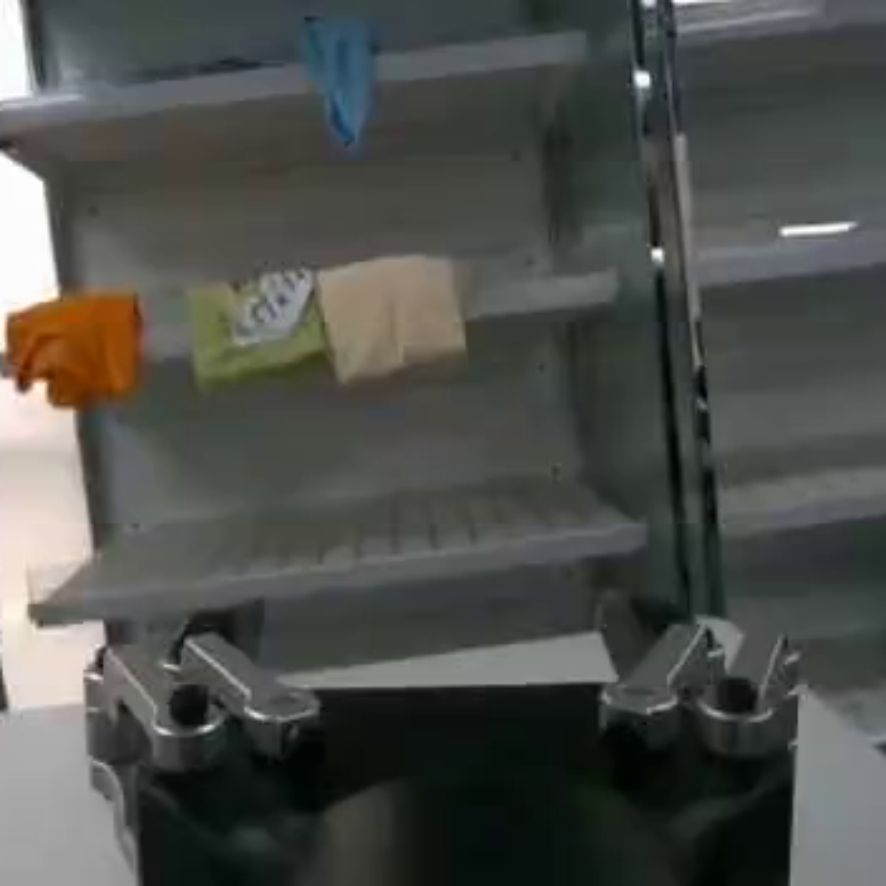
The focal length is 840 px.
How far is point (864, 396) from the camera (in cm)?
156.9
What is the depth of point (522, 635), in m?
1.57
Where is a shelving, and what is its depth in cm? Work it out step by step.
Location: (172, 570)
Edges: (60, 584), (611, 511)
Span in the image = sqrt((611 - 60)^2 + (584 - 511)^2) = 556 px
Physical span: about 86.0 cm
Depth = focal length * physical span / span in the image = 840 * 86.0 / 556 = 129.9 cm
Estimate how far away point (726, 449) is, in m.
1.55
